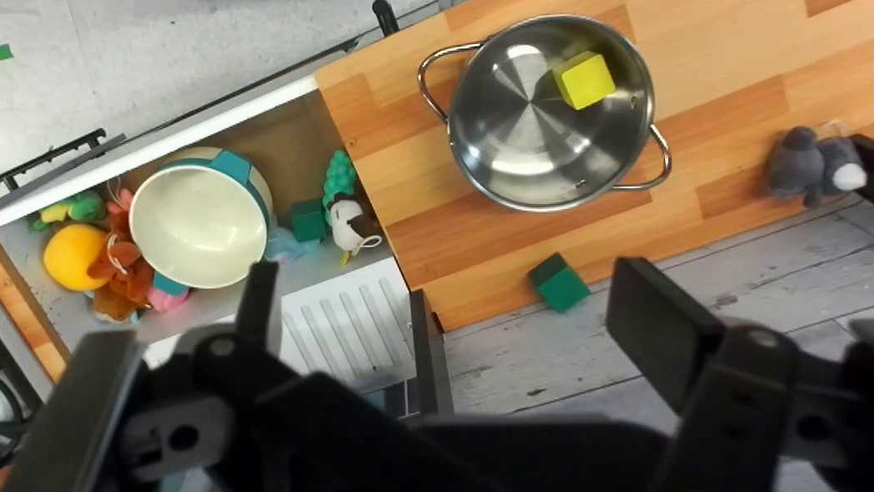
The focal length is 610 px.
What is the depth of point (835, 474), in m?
0.11
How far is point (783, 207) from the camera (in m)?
0.48
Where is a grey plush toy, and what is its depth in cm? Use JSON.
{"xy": [806, 161], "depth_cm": 43.9}
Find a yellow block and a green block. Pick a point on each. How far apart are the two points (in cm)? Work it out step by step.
Yellow block: at (584, 80), depth ≈ 42.9 cm
Green block: at (560, 283), depth ≈ 49.5 cm
Gap in the image plane ≈ 15.0 cm
Depth gap = 49.5 - 42.9 = 6.6 cm
Straight-line distance = √(gap in the image plane² + depth gap²) = √(15.0² + 6.6²) = 16.4 cm
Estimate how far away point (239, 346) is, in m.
0.11
